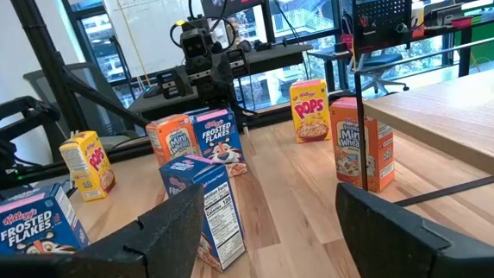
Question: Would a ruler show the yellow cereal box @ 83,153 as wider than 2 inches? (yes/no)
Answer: yes

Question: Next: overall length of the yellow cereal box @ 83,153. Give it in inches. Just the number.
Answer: 5.2

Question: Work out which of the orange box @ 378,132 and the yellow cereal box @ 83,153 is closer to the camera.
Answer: orange box

